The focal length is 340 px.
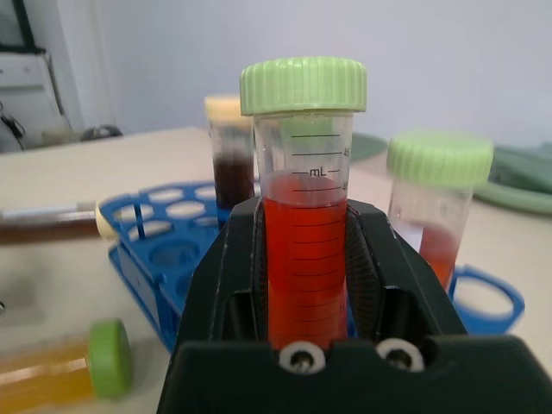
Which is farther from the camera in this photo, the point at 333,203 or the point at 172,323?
the point at 172,323

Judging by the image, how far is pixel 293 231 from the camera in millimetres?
92

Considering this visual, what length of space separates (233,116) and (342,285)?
136mm

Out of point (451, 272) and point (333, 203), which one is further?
point (451, 272)

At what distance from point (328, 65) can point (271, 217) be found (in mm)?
42

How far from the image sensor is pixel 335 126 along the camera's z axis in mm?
84

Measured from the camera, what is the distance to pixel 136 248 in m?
0.188

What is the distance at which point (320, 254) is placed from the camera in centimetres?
9.4

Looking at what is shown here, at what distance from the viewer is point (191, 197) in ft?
0.842

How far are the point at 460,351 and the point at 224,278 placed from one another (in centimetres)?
4.3

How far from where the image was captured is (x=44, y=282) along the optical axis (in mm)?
237

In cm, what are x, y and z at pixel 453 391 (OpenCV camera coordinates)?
(2.8, 2.8, 5.1)

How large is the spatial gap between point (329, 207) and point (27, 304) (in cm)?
22.1

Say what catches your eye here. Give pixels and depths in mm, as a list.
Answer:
- red test tube (303, 228): 91 mm

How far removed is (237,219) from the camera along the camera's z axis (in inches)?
3.41

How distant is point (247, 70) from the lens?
0.267ft

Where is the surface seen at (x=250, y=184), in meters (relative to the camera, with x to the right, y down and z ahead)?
(-0.014, -0.015, 0.236)

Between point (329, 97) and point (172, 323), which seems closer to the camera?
point (329, 97)
